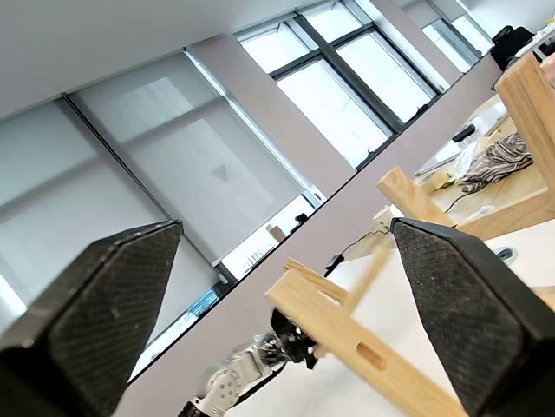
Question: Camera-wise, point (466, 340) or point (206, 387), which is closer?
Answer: Point (466, 340)

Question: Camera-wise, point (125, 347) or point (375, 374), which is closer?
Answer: Point (125, 347)

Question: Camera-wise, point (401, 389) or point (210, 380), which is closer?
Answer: Point (401, 389)

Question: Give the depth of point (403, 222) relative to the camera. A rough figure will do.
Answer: About 93 mm

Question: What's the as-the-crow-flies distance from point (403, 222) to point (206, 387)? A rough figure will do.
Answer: About 451 mm

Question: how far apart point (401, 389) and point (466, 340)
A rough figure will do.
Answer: About 220 mm

